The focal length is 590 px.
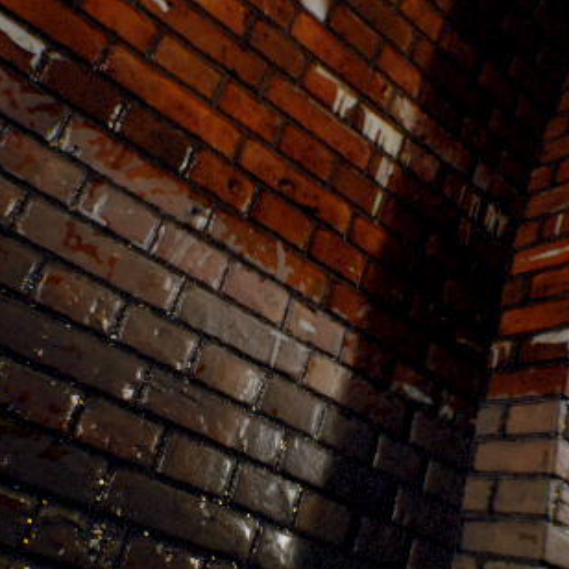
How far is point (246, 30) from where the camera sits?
4.50ft

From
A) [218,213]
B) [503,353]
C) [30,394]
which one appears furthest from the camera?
[503,353]

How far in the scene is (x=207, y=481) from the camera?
1048mm

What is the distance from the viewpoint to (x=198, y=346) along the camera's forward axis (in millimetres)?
1114

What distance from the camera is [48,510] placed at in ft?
2.91

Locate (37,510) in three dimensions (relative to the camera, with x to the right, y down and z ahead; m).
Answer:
(-0.39, 0.36, 0.88)

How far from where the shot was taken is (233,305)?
3.88 feet

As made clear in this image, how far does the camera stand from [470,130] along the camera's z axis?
1.71 meters

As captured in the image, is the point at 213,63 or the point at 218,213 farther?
the point at 213,63

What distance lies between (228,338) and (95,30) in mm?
640

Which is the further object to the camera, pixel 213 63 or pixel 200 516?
pixel 213 63

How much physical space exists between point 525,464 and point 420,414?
0.81ft

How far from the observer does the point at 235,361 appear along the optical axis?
1150mm

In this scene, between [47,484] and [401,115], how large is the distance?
3.98 feet

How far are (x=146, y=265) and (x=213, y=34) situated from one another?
21.7 inches

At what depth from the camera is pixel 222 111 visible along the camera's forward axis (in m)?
1.29

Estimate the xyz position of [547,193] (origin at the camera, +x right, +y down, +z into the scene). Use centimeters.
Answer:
(72, -24, 172)

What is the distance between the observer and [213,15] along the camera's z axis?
1333 mm

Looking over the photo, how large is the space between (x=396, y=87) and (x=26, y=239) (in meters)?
1.02

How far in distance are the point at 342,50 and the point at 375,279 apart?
564mm

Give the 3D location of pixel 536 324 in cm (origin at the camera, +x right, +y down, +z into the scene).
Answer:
(62, 11, 150)

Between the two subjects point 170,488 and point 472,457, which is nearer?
point 170,488

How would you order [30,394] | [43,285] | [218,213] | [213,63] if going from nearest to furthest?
[30,394] < [43,285] < [218,213] < [213,63]
